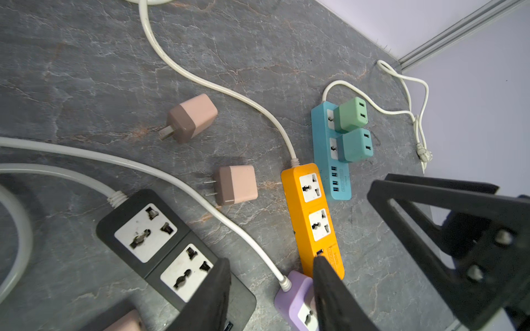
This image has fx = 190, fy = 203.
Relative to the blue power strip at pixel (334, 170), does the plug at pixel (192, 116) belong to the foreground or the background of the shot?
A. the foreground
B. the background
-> A. the foreground
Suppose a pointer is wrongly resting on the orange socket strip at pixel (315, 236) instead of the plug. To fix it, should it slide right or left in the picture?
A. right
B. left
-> B. left
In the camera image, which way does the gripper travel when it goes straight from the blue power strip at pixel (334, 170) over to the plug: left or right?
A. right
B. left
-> B. left
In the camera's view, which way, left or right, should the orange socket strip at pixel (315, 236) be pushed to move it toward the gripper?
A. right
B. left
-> B. left
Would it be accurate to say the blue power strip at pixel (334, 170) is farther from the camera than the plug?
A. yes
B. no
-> A. yes
